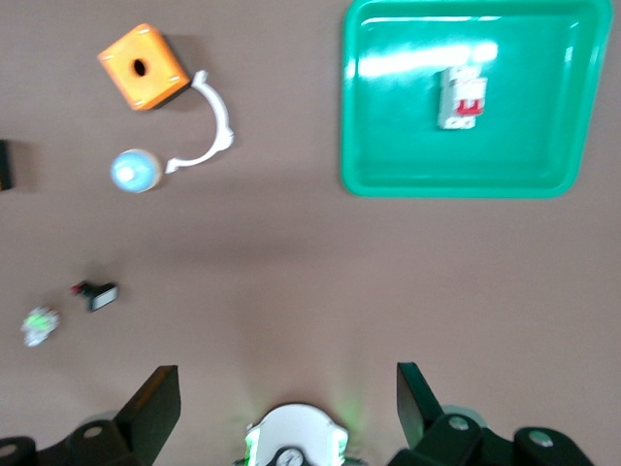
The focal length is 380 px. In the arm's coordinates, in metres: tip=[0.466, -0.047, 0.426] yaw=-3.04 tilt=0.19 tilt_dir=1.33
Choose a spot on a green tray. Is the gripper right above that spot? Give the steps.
Green tray: at (355, 116)
Spot straight below the gripper: (320, 191)
Gap right in the image ≈ 0.049 m
Gap up in the image ≈ 0.108 m
Image right, in the arm's axes = (cos(yaw), sin(yaw)) = (cos(-3.04), sin(-3.04)) = (-0.995, -0.101)
Image up, in the arm's axes = (-sin(yaw), cos(yaw)) = (0.101, -0.995)
Move = gap right × image right + gap up × image up = 0.049 × (-0.995, -0.101) + 0.108 × (0.101, -0.995) = (-0.038, -0.112) m
Goal = tip + move = (0.466, -0.047) + (-0.038, -0.112) = (0.428, -0.159) m
Length of the move = √((-0.038)² + (-0.112)²) = 0.118 m
Lined up (within 0.02 m)? 0.118 ≥ 0.02, so no
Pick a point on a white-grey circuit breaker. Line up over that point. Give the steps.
White-grey circuit breaker: at (463, 96)
Spot straight below the gripper: (320, 191)
Gap right in the image ≈ 0.178 m
Gap up in the image ≈ 0.132 m
Image right, in the arm's axes = (cos(yaw), sin(yaw)) = (cos(-3.04), sin(-3.04)) = (-0.995, -0.101)
Image up, in the arm's axes = (-sin(yaw), cos(yaw)) = (0.101, -0.995)
Move = gap right × image right + gap up × image up = 0.178 × (-0.995, -0.101) + 0.132 × (0.101, -0.995) = (-0.164, -0.149) m
Goal = tip + move = (0.466, -0.047) + (-0.164, -0.149) = (0.302, -0.196) m
Length of the move = √((-0.164)² + (-0.149)²) = 0.222 m
Lined up to begin with (within 0.02 m)? 0.222 ≥ 0.02, so no
